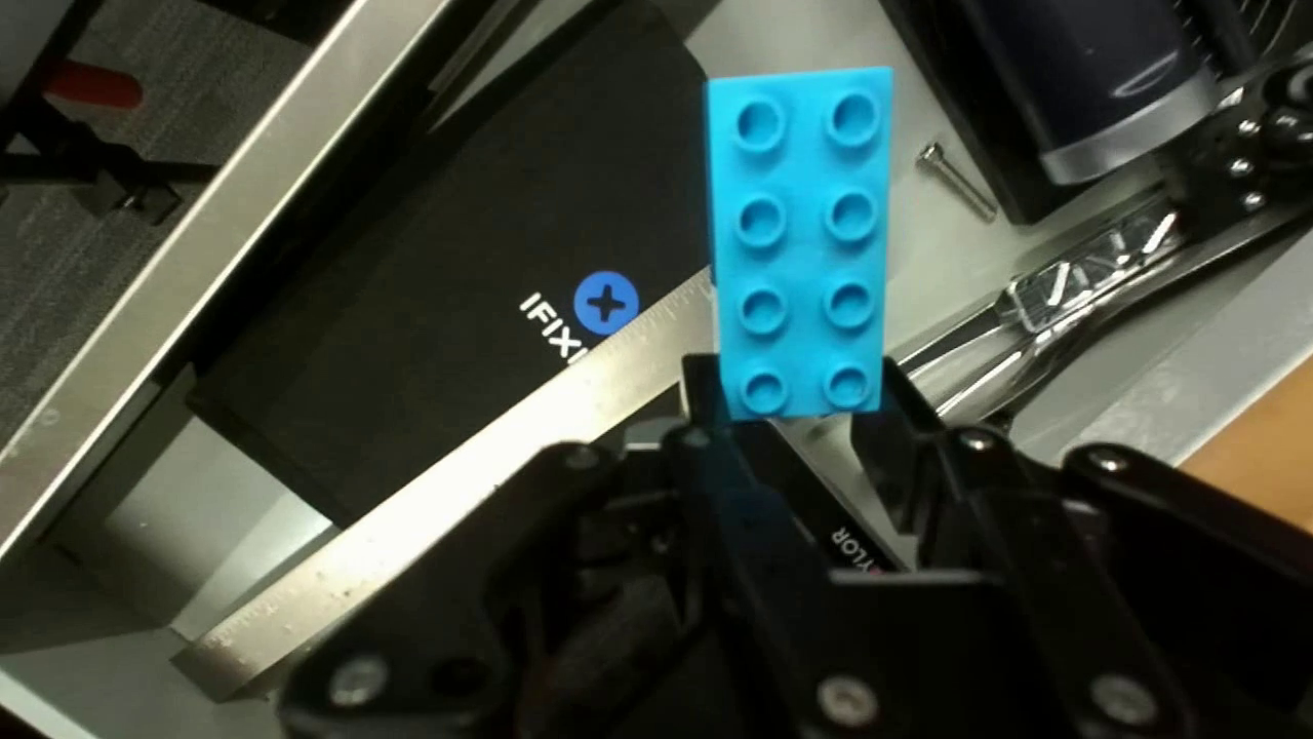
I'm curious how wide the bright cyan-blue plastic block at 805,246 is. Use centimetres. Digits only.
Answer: 3.2
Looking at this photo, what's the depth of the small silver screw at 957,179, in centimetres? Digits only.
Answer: 25.5
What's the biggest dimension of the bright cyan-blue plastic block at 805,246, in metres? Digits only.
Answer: 0.064
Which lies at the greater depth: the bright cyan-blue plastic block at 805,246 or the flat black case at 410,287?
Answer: flat black case
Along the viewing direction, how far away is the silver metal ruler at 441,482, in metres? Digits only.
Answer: 0.273
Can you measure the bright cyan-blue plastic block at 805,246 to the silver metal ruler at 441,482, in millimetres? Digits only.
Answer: 181
